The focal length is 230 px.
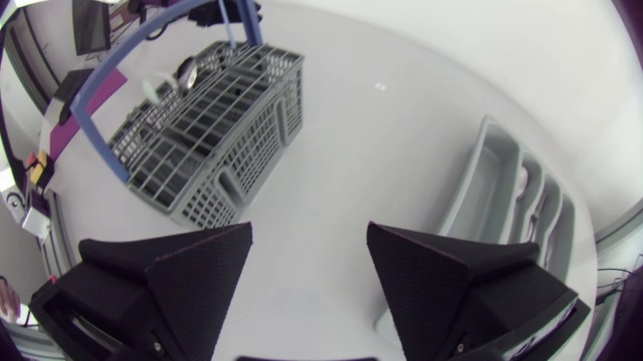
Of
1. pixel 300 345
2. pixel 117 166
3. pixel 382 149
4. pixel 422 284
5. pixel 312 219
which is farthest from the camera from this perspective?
pixel 382 149

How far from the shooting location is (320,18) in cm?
56.7

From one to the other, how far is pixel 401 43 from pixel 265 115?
1.574 feet

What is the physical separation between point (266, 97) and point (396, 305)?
19.1 cm

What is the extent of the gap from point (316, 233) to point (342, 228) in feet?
0.099

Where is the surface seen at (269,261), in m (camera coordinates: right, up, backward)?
(-0.048, -0.104, -0.240)

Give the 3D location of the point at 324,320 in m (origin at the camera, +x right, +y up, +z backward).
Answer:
(0.013, -0.162, -0.206)

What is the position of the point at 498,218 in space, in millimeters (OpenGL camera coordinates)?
(249, -66, -225)

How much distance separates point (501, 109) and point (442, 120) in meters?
0.228

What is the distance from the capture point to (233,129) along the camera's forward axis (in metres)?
0.182

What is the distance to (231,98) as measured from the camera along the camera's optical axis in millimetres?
203

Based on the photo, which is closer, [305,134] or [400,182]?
[400,182]

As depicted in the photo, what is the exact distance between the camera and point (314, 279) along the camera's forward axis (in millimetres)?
230

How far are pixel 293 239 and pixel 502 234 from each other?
0.852ft

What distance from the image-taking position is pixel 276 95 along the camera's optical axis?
0.735 feet

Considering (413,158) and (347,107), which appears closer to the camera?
(413,158)

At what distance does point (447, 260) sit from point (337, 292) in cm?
20.4

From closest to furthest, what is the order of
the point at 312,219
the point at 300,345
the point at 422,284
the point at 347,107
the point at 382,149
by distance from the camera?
the point at 422,284 → the point at 300,345 → the point at 312,219 → the point at 382,149 → the point at 347,107

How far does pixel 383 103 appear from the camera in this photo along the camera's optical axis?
0.371 m

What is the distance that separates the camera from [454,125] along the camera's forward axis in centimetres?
35.1

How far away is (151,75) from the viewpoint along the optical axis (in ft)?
1.456

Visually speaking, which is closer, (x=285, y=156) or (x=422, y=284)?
(x=422, y=284)

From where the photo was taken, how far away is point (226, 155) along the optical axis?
188 millimetres
